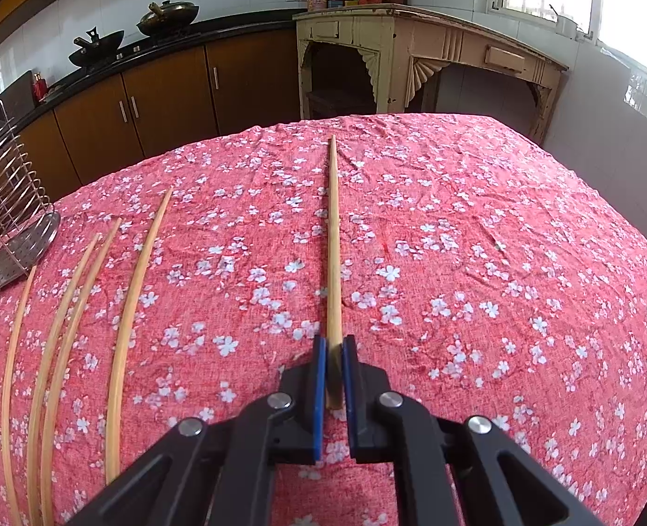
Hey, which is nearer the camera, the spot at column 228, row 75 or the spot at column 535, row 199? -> The spot at column 535, row 199.
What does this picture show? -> A black two-fingered gripper is positioned at a thin wooden stick on a pink floral cloth, with more sticks to the left and kitchen cabinets behind.
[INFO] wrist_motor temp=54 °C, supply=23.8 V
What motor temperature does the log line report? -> 54 °C
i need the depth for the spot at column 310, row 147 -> 10.5 inches.
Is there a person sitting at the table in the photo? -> No, nobody is visible.
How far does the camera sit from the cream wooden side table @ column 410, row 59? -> 19.1 inches.
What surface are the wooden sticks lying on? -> They are lying on a table covered with a pinkish-red cloth with small white flowers.
